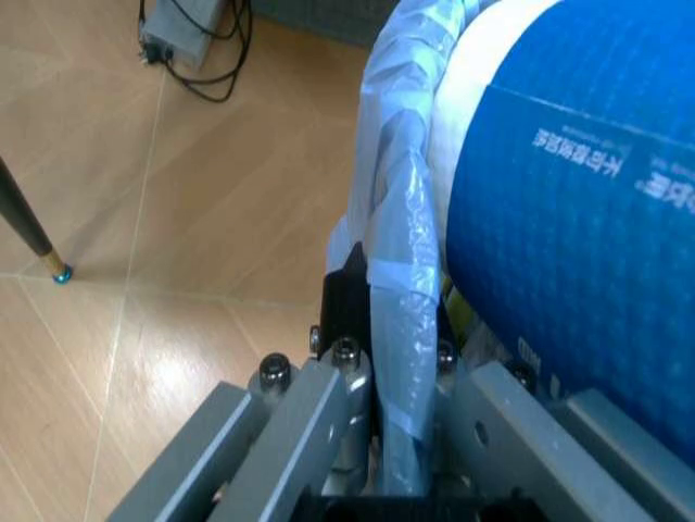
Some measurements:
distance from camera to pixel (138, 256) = 79.9 centimeters
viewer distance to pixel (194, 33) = 90.5 centimeters
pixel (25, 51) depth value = 84.6 centimeters
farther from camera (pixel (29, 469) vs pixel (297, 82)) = Pixel (297, 82)
